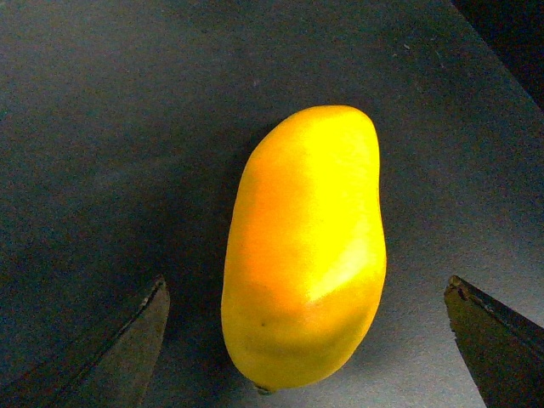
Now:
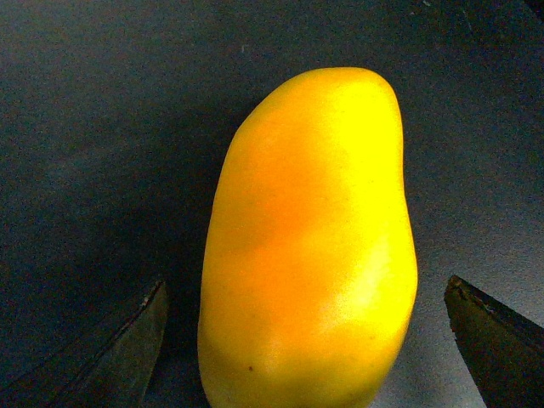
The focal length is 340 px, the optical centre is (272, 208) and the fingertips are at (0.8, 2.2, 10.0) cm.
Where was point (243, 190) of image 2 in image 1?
[255, 201]
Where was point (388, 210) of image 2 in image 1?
[365, 214]
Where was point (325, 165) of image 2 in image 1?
[318, 181]
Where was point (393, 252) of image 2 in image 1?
[369, 245]
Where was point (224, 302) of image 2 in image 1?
[241, 280]
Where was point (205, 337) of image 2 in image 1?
[227, 304]
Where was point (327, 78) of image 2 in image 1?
[321, 116]
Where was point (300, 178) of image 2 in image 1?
[298, 191]
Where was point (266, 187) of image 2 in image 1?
[273, 198]
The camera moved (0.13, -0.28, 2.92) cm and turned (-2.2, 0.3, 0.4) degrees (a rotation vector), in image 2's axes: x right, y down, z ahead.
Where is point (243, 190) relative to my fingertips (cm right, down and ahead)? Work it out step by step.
Same point in image 1: (255, 201)
Lens distortion: small
Without the rotation = (255, 201) rotated by (2.2, -0.3, -0.4) degrees = (253, 188)
Disparity in x = 253 − 243 = 10 px
Pixels from centre = 253 − 272 = -19 px
Depth = (focal length × move right − pixels from centre × move ahead) ÷ disparity = (340 × 0.13 − (-19) × 2.92) ÷ 10 = (44.2 − (-55.48)) ÷ 10 = 99.68 ÷ 10 = 10.0 cm
Right of the camera = (x − centre x) × depth ÷ focal length = (243 − 272) × 10.0 ÷ 340 = -0.9 cm
Down from the camera = (y − centre y) × depth ÷ focal length = (190 − 208) × 10.0 ÷ 340 = -0.5 cm
Offset = (right, down, depth) − fingertips = (-0.9, -0.5, 10.0) − (0.8, 2.2, 10.0) = (-1.7, -2.7, 0.0) cm
Between the fingers? no
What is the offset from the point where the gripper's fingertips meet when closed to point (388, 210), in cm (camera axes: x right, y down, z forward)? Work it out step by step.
Same point in image 1: (365, 214)
Lens distortion: small
Without the rotation = (365, 214) rotated by (2.2, -0.3, -0.4) degrees = (363, 200)
Disparity in x = 363 − 388 = -25 px
Pixels from centre = 363 − 272 = 91 px
Depth = (focal length × move right − pixels from centre × move ahead) ÷ disparity = (340 × 0.13 − 91 × 2.92) ÷ (-25) = (44.2 − 265.72) ÷ (-25) = -221.52 ÷ (-25) = 8.9 cm
Right of the camera = (x − centre x) × depth ÷ focal length = (388 − 272) × 8.9 ÷ 340 = 3.0 cm
Down from the camera = (y − centre y) × depth ÷ focal length = (210 − 208) × 8.9 ÷ 340 = 0.1 cm
Offset = (right, down, depth) − fingertips = (3.0, 0.1, 8.9) − (0.8, 2.2, 10.0) = (2.2, -2.1, -1.1) cm
Between the fingers? no
